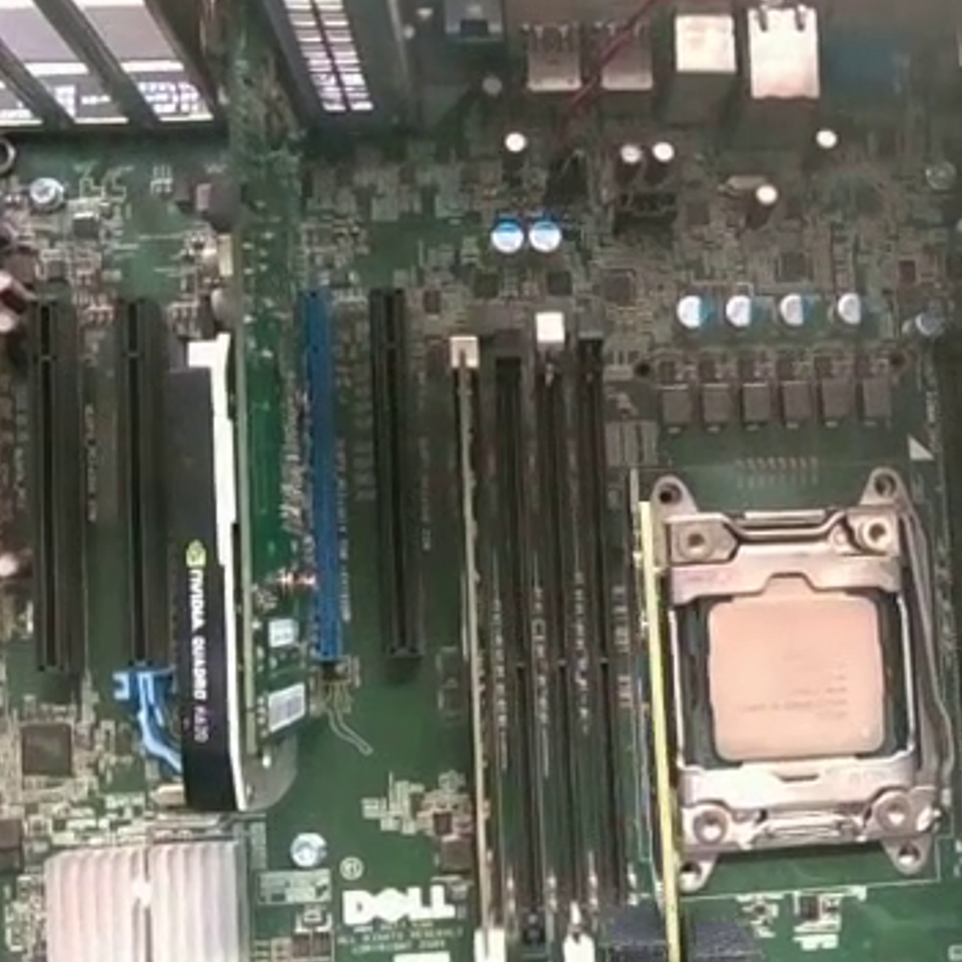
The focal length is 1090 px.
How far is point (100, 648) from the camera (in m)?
0.263
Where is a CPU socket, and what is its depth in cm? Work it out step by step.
Position in the image: (812, 727)
Edges: (791, 512), (817, 845)
Size in the image = √((817 − 791)² + (845 − 512)²) = 334 px
Real size ≈ 8.3 cm
Depth = focal length × real size ÷ size in the image = 1090 × 8.3 ÷ 334 = 27.1 cm
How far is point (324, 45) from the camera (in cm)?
23.3
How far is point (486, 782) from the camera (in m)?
0.265
